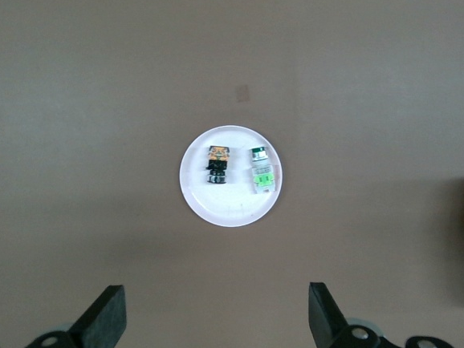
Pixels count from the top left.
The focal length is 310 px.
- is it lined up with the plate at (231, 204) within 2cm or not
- no
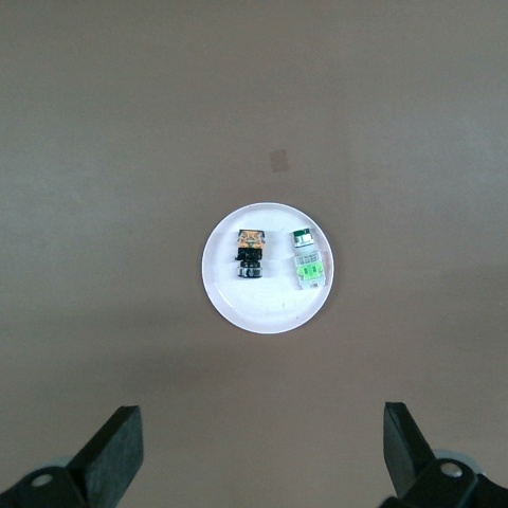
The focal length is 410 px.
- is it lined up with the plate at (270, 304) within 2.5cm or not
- no
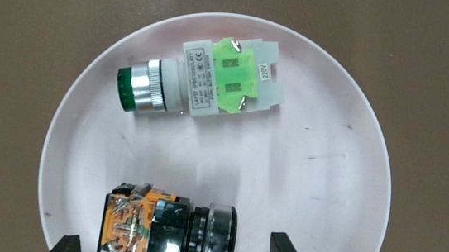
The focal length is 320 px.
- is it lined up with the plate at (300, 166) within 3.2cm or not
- no
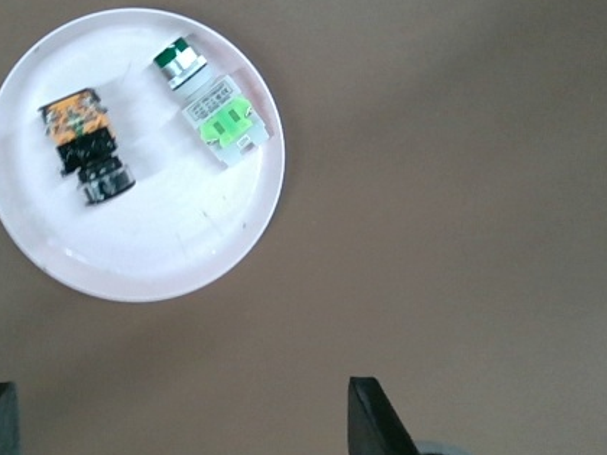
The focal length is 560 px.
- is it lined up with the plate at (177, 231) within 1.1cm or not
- no
